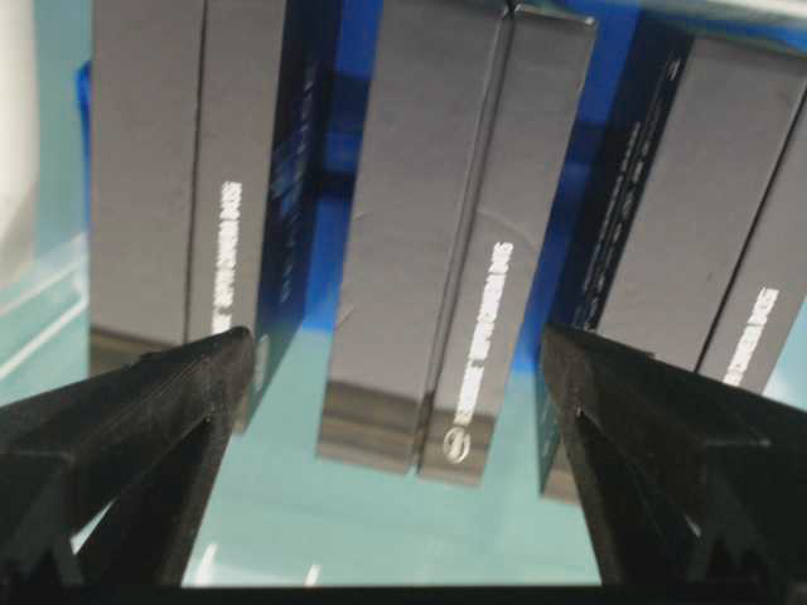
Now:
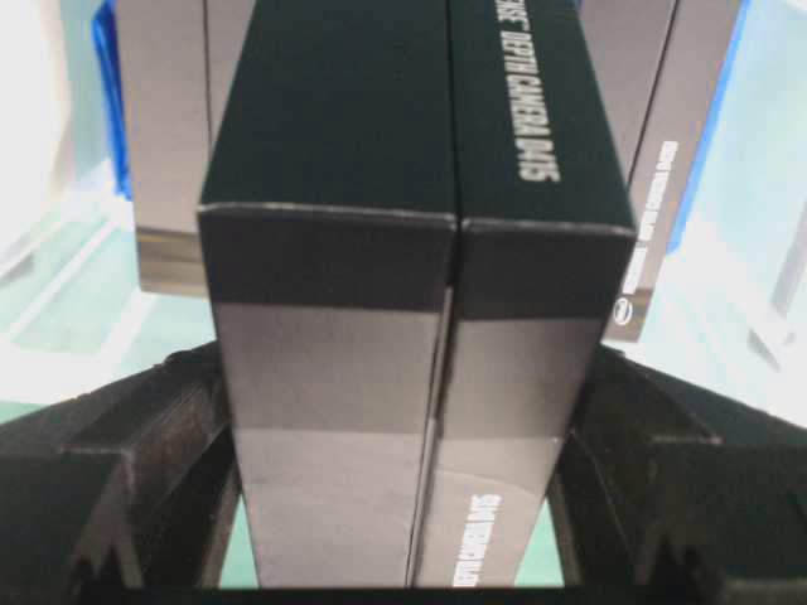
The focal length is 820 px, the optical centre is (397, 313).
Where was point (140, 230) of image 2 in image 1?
[94, 330]
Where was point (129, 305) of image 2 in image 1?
hidden
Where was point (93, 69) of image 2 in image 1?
[72, 130]
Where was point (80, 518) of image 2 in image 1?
on the gripper
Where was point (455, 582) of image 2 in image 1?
out of view
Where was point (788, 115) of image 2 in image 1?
out of view
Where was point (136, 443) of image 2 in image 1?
on the gripper
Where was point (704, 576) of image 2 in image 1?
on the gripper
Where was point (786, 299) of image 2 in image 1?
out of view
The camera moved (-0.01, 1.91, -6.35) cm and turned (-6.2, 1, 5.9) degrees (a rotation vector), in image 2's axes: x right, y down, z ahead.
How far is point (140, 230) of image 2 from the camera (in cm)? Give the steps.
In image 1: (94, 330)
Lens distortion: small
Corrected for the turn = (94, 330) rotated by (6.2, -1, -5.9) degrees = (76, 273)
Shift in x = 76 - 140 = -64 px
Pixels from centre = 76 - 397 = -321 px
Depth = (focal length · move right - pixels from centre · move ahead) / shift = (820 · (-0.01) - (-321) · (-6.35)) / (-64) = (-8.2 - 2038.35) / (-64) = -2046.55 / (-64) = 32.0 cm
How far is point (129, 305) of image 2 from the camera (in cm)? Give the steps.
In image 1: hidden, so can't triangulate
Depth ≈ 34.8 cm
